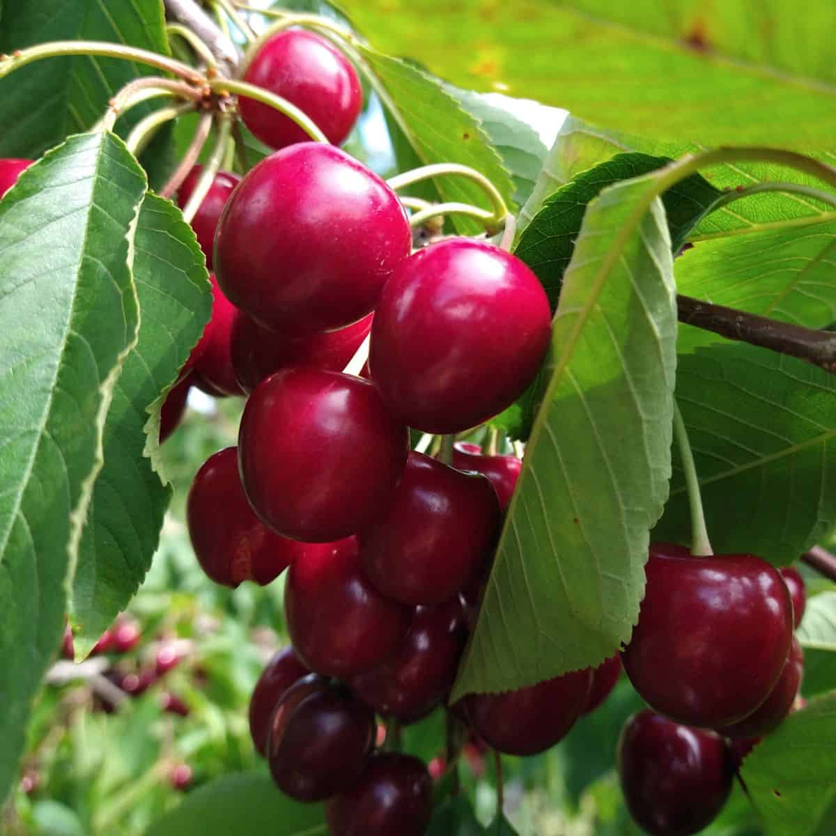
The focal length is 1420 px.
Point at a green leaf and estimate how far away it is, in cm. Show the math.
Pixel: (586, 460)
Edges: (532, 682), (649, 180)
Size in the image = √((649 - 532)² + (682 - 180)²) = 515 px
Physical size ≈ 6.3 cm
Depth = focal length · physical size / size in the image = 1420 · 6.3 / 515 = 17.4 cm
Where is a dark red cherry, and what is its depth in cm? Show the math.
Pixel: (310, 241)
Edges: (233, 302), (382, 180)
Size in the image = √((382 - 233)² + (302 - 180)²) = 193 px
Physical size ≈ 2.4 cm
Depth = focal length · physical size / size in the image = 1420 · 2.4 / 193 = 17.7 cm
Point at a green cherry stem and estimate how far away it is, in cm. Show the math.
Pixel: (692, 488)
Edges: (676, 400), (703, 555)
Size in the image = √((703 - 676)² + (555 - 400)²) = 157 px
Physical size ≈ 2.2 cm
Depth = focal length · physical size / size in the image = 1420 · 2.2 / 157 = 19.9 cm
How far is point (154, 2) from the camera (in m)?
0.23
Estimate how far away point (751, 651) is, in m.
0.18
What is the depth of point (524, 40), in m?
0.15
